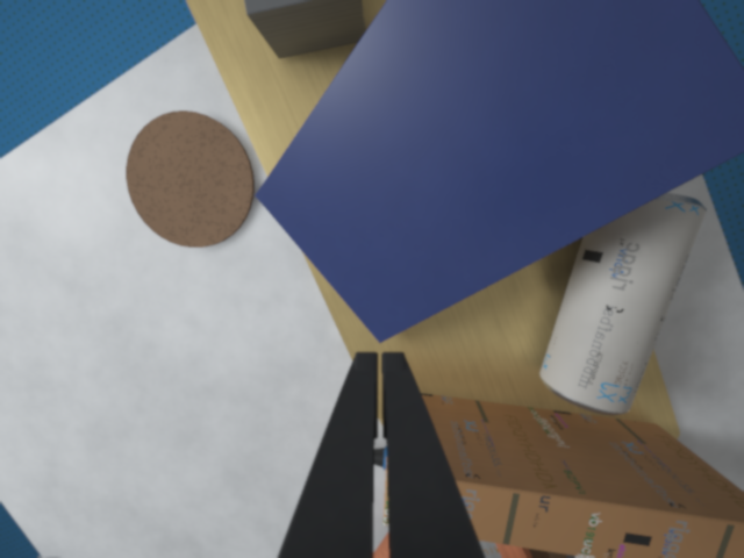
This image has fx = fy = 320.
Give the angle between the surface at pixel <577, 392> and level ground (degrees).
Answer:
39
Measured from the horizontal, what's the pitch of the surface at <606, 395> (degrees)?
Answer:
7
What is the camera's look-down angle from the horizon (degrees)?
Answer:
79
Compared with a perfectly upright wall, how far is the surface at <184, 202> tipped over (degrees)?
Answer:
90
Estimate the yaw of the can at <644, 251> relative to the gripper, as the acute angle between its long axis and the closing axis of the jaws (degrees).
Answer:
78
